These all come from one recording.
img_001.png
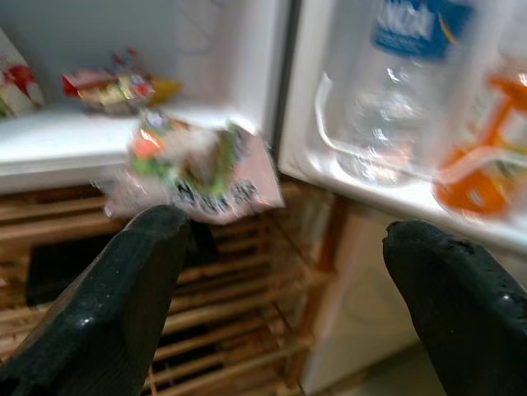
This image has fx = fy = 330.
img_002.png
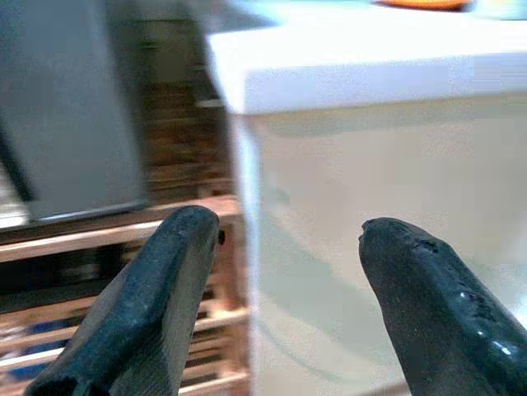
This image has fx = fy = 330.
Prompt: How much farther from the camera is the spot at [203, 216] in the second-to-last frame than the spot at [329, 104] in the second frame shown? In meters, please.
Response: 0.073

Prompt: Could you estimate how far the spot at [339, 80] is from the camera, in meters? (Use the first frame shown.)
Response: 0.274

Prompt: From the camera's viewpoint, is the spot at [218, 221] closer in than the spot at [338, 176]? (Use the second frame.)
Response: yes

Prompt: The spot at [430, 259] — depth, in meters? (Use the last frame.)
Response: 0.070

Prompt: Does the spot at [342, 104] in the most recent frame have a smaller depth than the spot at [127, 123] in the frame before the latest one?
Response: yes

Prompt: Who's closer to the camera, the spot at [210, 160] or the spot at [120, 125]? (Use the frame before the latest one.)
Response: spot at [210, 160]

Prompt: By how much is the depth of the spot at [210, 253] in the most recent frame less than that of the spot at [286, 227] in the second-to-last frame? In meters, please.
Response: 0.473

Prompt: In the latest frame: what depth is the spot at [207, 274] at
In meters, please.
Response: 0.098

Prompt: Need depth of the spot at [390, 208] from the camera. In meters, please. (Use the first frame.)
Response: 0.286

